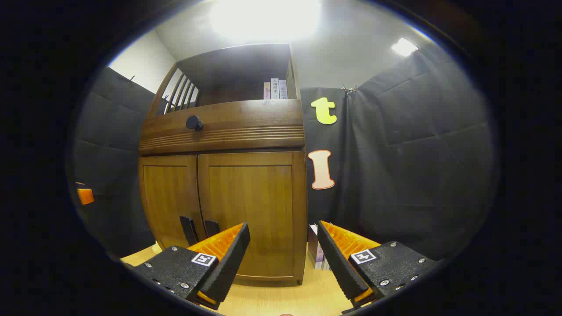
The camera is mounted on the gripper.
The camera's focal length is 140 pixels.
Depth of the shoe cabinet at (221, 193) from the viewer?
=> Maybe 324 mm.
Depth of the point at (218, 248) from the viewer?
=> Maybe 85 mm.
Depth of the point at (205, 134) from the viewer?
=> Maybe 323 mm.
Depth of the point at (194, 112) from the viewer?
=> Maybe 328 mm.
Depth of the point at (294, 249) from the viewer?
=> Maybe 328 mm.
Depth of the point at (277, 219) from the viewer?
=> Maybe 327 mm.
